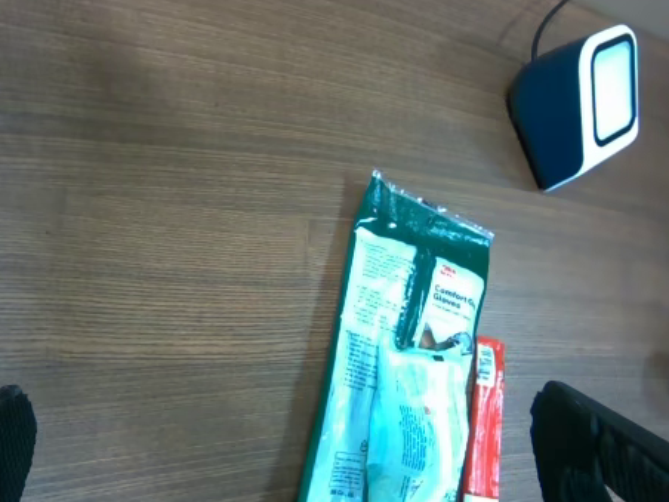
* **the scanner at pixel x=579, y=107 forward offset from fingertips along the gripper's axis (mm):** 333
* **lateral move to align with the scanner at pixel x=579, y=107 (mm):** 243 right
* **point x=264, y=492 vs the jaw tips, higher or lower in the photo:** lower
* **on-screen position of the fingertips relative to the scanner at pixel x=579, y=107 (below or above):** below
